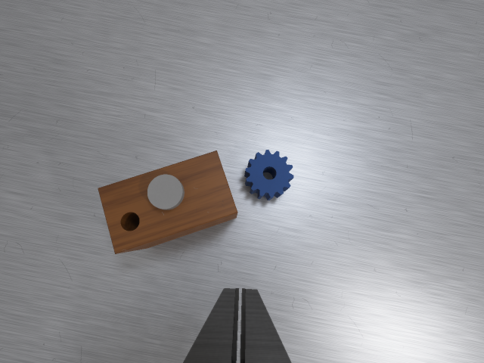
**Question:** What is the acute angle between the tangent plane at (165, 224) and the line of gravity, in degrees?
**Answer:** 90°

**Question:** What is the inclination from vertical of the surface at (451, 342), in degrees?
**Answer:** 90°

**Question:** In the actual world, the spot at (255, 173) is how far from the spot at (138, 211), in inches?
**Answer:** 3.7 in

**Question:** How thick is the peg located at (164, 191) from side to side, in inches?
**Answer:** 0.8 in

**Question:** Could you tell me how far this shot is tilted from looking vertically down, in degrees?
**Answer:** 10°

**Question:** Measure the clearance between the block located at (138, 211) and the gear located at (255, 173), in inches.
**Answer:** 0.6 in

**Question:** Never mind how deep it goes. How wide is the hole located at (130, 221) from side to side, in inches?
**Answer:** 0.5 in

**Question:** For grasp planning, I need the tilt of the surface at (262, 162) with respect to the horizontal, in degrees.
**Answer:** 0°

